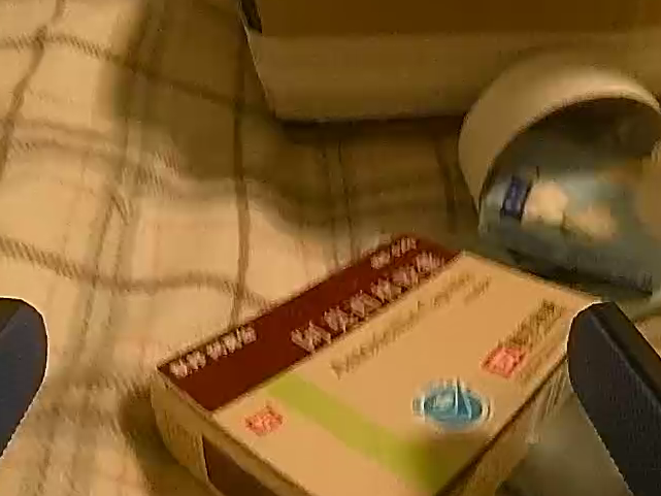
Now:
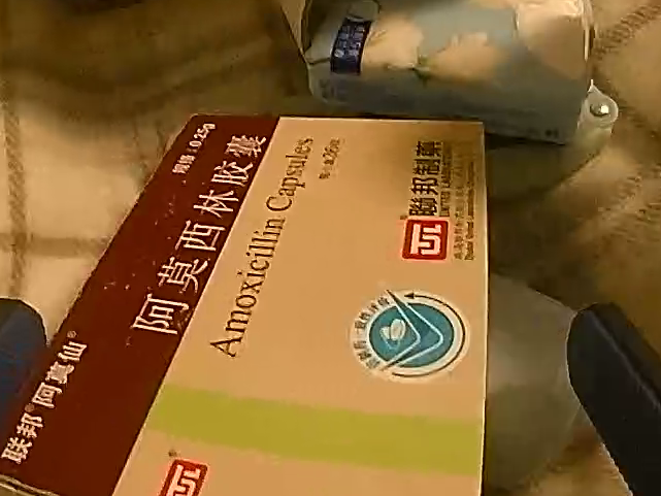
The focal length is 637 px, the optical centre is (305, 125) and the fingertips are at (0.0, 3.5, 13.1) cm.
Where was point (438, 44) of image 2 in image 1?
[578, 208]
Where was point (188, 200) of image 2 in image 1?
[368, 282]
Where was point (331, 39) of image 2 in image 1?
[502, 193]
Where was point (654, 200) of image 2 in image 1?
out of view
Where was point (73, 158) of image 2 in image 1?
[284, 245]
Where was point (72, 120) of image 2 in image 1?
[285, 220]
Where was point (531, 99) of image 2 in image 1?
[635, 255]
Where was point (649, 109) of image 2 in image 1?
out of view
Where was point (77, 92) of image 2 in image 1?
[290, 201]
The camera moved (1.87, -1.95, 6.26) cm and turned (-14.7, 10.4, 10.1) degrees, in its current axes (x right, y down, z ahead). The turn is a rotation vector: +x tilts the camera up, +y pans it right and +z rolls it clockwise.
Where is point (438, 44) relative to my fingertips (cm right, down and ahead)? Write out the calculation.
In image 1: (578, 208)
Lens distortion: too large to triangulate
Estimated depth ≈ 15.8 cm
Right of the camera = (x − centre x) × depth ÷ focal length = (438 − 305) × 15.8 ÷ 637 = 3.3 cm
Down from the camera = (y − centre y) × depth ÷ focal length = (44 − 125) × 15.8 ÷ 637 = -2.0 cm
From the fingertips = (right, down, depth) − fingertips = (3.3, -2.0, 15.8) − (0.0, 3.5, 13.1) = (3.3, -5.5, 2.7) cm
Between the fingers? no
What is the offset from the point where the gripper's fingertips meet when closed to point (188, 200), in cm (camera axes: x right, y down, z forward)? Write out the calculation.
In image 1: (368, 282)
Lens distortion: small
With the camera's turn undone = (368, 282) rotated by (14.7, -10.4, -10.1) degrees = (263, 113)
Shift in y = 113 − 200 = -87 px
Pixels from centre = 113 − 125 = -12 px
Depth = (focal length × move down − pixels from centre × move ahead) ÷ shift = (637 × (-1.95) − (-12) × 6.26) ÷ (-87) = (-1242.15 − (-75.12)) ÷ (-87) = -1167.03 ÷ (-87) = 13.4 cm
Right of the camera = (x − centre x) × depth ÷ focal length = (188 − 305) × 13.4 ÷ 637 = -2.5 cm
Down from the camera = (y − centre y) × depth ÷ focal length = (200 − 125) × 13.4 ÷ 637 = 1.6 cm
From the fingertips = (right, down, depth) − fingertips = (-2.5, 1.6, 13.4) − (0.0, 3.5, 13.1) = (-2.5, -1.9, 0.3) cm
Between the fingers? maybe
